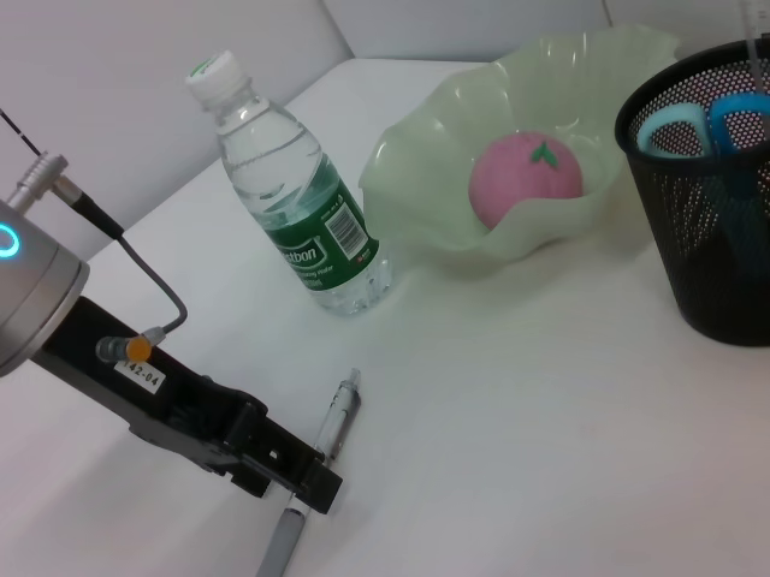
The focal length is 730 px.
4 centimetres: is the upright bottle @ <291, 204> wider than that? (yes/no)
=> Yes
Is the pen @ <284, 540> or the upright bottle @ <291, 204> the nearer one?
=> The pen
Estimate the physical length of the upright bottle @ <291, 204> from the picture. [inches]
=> ~7.1 inches
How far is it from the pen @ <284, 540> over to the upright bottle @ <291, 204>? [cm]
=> ~18.7 centimetres
